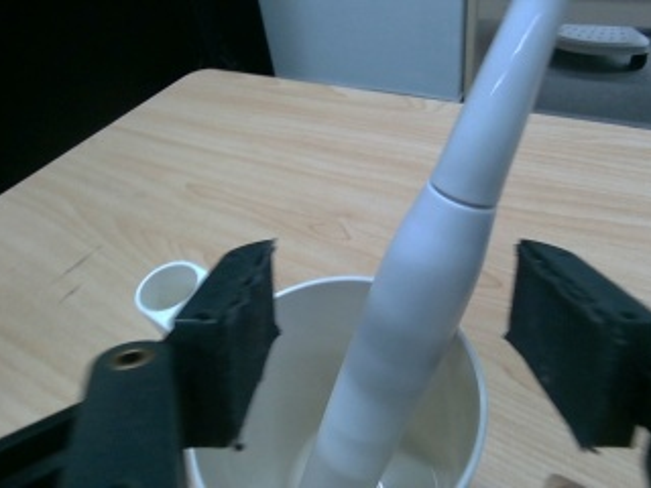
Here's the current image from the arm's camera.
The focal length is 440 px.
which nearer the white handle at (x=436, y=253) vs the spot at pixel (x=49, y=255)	The white handle at (x=436, y=253).
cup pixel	(x=477, y=407)
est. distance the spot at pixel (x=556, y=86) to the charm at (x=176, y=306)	Not in view.
